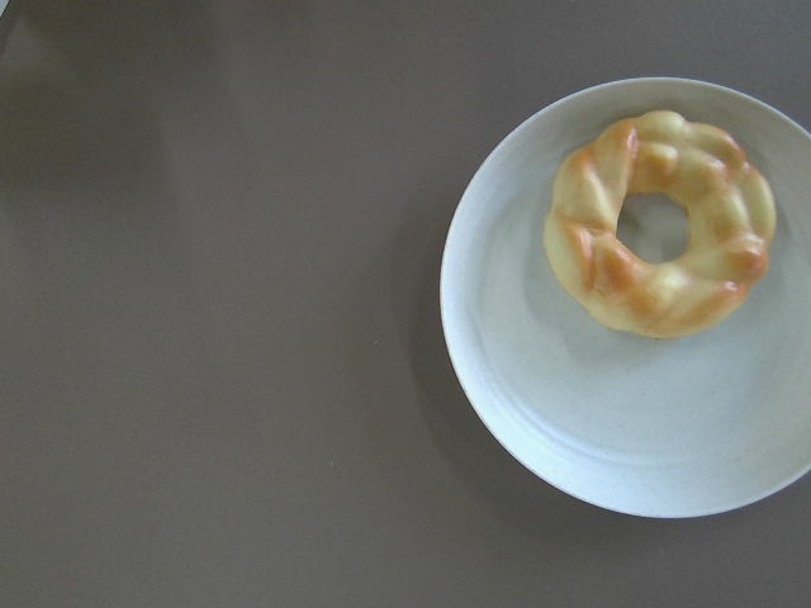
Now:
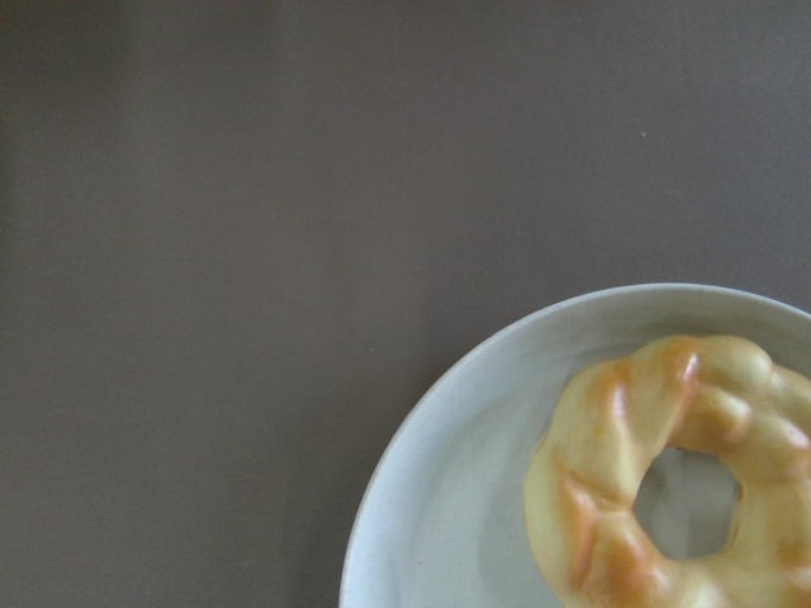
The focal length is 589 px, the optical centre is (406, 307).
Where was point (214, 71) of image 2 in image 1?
[251, 25]
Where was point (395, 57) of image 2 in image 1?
out of view
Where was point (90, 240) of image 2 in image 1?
[191, 165]
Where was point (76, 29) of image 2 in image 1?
[146, 19]
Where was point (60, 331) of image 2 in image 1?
[184, 233]
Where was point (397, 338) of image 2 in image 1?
[423, 186]
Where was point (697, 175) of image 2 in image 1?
[618, 19]
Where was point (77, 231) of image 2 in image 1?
[180, 161]
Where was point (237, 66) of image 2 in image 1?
[266, 18]
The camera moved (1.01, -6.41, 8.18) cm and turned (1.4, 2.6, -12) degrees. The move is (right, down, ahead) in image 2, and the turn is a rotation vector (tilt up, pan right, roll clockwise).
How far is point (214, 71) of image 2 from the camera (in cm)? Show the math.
Same point in image 1: (251, 25)
Lens distortion: small
With the camera's turn undone = (251, 25) rotated by (-1.4, -2.6, 12) degrees = (285, 11)
Shift in x = 285 - 214 = 71 px
Pixels from centre = 285 - 406 = -121 px
Depth = (focal length * move right - pixels from centre * move ahead) / shift = (589 * 1.01 - (-121) * 8.18) / 71 = (594.89 - (-989.78)) / 71 = 1584.67 / 71 = 22.3 cm
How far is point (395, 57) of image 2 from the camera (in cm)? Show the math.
Same point in image 1: out of view, so can't triangulate
Depth by eye ~ 22.7 cm
